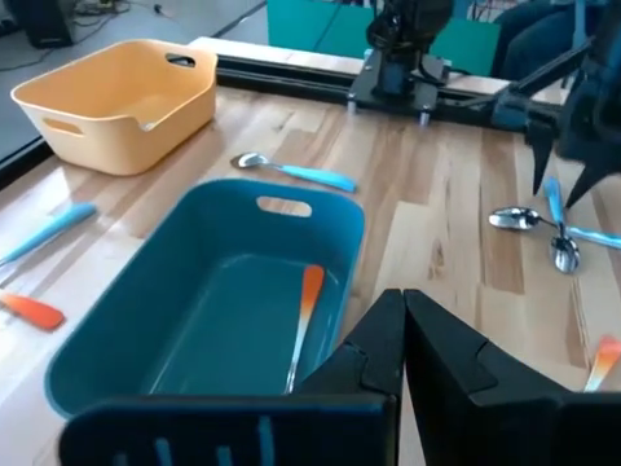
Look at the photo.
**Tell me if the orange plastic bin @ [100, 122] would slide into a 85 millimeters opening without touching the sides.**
no

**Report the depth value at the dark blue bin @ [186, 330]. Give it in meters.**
approximately 0.325 meters

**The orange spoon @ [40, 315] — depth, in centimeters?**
approximately 32.7 centimeters

